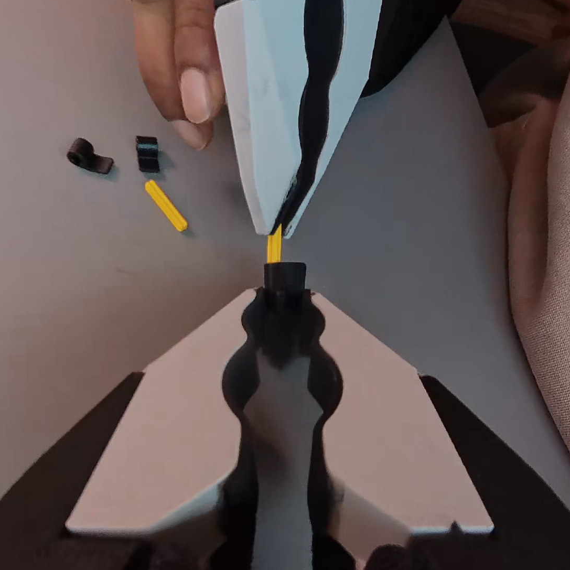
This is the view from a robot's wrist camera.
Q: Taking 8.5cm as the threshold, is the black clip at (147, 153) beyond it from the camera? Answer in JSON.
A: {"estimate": true}
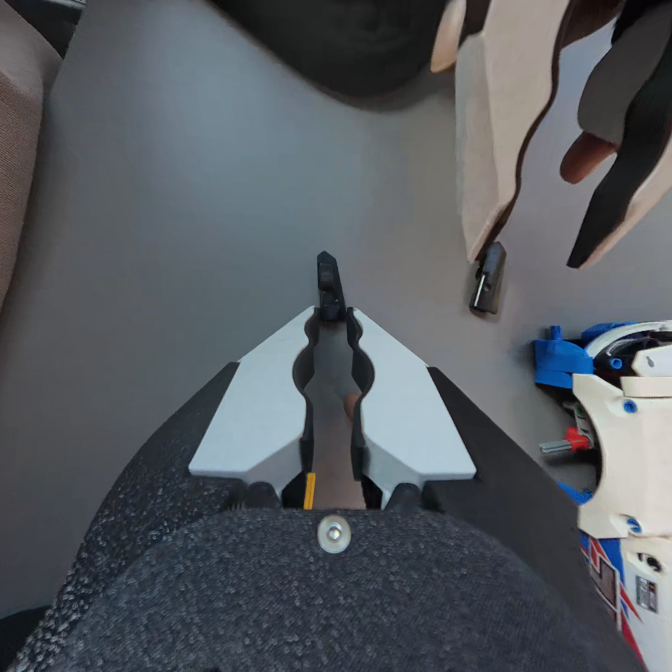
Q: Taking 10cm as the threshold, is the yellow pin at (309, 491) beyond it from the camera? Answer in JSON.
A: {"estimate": true}
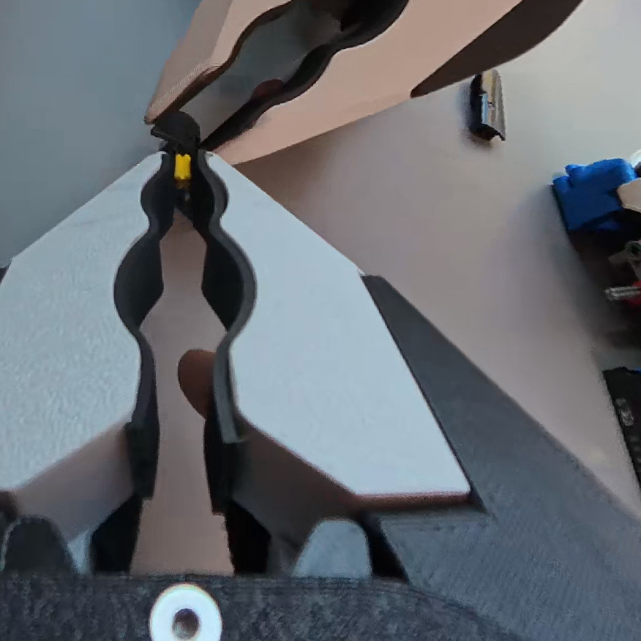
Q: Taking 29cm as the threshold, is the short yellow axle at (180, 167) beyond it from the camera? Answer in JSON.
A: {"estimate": false}
